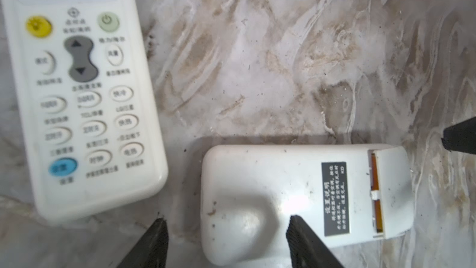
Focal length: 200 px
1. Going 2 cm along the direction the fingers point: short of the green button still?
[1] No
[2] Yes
[2] Yes
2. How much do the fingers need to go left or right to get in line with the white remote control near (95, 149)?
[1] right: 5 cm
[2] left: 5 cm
[2] left: 5 cm
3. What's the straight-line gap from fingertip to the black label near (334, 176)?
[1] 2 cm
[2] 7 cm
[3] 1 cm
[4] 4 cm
[2] 7 cm
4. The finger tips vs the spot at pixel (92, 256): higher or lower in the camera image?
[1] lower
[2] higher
[2] higher
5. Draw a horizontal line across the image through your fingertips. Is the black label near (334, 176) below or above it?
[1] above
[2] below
[1] above
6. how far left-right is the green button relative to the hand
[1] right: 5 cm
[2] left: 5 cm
[2] left: 5 cm
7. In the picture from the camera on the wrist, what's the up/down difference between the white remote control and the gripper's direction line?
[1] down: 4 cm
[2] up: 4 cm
[2] up: 4 cm
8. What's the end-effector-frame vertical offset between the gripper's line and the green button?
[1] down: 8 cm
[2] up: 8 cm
[2] up: 8 cm
